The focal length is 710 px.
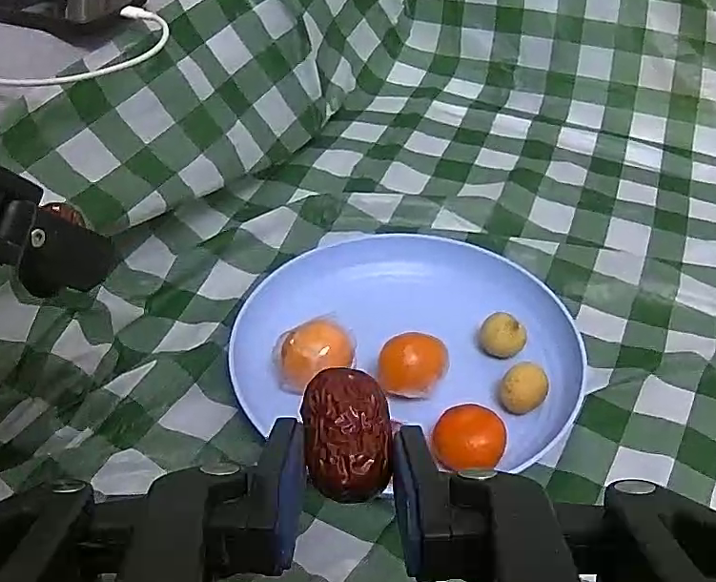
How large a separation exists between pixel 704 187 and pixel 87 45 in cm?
49.8

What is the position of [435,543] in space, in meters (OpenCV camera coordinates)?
(0.011, 0.035, 0.095)

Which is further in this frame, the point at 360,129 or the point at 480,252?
the point at 360,129

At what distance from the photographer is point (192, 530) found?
0.08 m

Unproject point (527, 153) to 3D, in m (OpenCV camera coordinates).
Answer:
(0.147, -0.119, 0.598)

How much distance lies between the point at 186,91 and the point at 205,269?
129 millimetres

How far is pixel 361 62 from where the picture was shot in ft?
2.22

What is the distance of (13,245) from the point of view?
5.87 inches

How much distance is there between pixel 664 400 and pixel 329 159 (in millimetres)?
330

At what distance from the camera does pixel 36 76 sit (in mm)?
400

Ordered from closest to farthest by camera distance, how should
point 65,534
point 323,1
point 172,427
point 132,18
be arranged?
point 65,534
point 172,427
point 132,18
point 323,1

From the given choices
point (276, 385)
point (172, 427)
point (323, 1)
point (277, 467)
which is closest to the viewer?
point (277, 467)

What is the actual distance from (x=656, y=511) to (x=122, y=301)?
39.8 cm

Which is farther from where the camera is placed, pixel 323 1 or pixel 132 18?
pixel 323 1

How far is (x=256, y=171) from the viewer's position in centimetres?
52.8

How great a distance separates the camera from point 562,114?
2.124 feet

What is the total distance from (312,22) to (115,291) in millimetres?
316

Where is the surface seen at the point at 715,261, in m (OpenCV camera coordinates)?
(0.267, -0.020, 0.487)

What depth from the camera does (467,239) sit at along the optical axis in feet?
1.62

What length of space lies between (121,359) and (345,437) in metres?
0.30

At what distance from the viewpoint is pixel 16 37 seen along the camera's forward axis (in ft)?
1.38

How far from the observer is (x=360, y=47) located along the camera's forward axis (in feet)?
2.20
